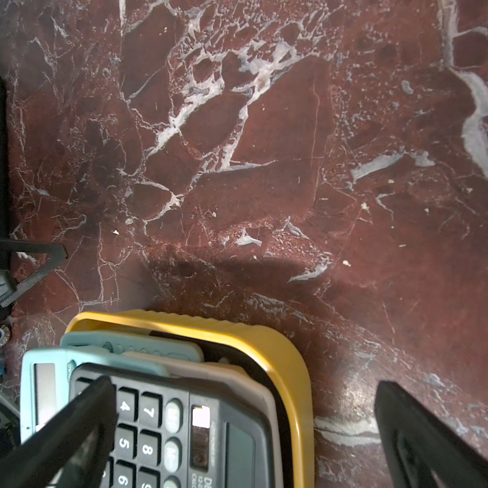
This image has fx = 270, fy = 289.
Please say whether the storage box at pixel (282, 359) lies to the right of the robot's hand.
Yes
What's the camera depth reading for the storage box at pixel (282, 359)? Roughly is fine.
Roughly 18 centimetres.
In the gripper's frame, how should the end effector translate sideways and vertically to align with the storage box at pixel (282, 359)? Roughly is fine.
Right 2 centimetres, down 6 centimetres.
